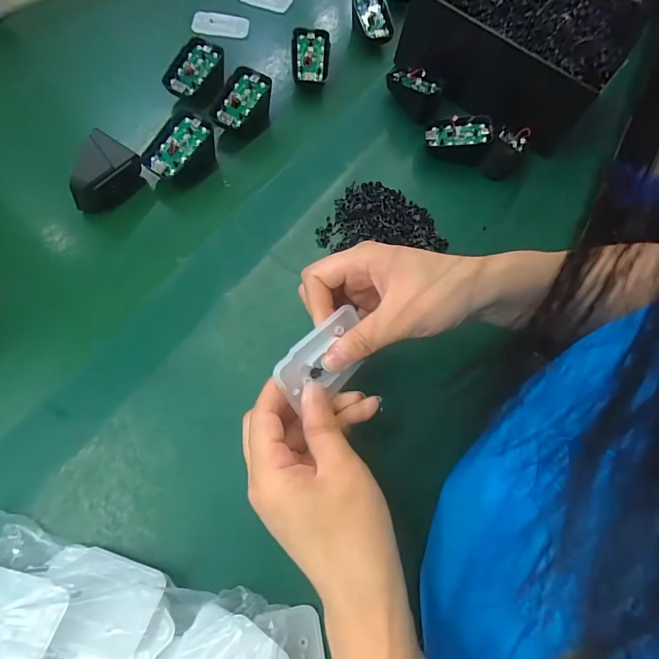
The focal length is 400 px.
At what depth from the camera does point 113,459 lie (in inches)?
10.88

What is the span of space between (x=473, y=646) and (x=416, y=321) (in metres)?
0.17

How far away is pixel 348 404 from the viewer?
0.25 metres

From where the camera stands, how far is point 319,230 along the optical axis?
0.38 metres

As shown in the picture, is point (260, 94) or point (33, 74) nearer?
point (260, 94)

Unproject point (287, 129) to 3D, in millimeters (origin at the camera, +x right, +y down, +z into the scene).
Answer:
(-48, -232, 456)

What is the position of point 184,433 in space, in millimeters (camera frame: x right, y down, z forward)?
(-104, 74, 288)

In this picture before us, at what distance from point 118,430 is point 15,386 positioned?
0.09 meters

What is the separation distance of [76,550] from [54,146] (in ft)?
1.81

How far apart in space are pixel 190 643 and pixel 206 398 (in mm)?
144

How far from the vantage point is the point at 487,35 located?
1.376 feet

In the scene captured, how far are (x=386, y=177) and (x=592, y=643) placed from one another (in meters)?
0.40

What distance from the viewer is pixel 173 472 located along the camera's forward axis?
0.28 m

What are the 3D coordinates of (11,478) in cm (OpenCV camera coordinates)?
(-20.7, 9.7, 26.4)

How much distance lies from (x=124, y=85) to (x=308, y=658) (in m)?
0.71

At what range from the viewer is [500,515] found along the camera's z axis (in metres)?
0.20

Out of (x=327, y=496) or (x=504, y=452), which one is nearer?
(x=327, y=496)

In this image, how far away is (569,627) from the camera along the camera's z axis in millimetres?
143

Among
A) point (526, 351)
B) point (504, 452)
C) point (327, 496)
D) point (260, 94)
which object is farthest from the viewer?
point (260, 94)

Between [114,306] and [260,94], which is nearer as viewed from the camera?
[114,306]

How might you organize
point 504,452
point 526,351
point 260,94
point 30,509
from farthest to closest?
point 260,94 > point 526,351 > point 30,509 > point 504,452

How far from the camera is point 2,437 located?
0.901 ft

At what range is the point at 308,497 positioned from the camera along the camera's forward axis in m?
0.18
